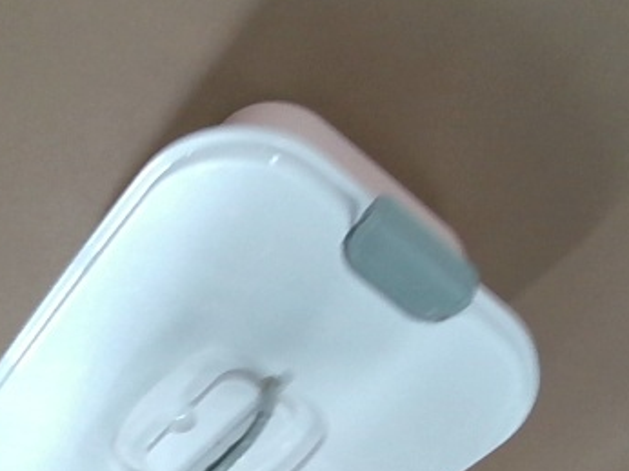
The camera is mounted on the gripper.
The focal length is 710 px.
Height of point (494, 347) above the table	16 centimeters
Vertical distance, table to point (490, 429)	16 centimeters
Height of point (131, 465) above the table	16 centimeters
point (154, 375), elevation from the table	16 centimeters
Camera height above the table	44 centimeters
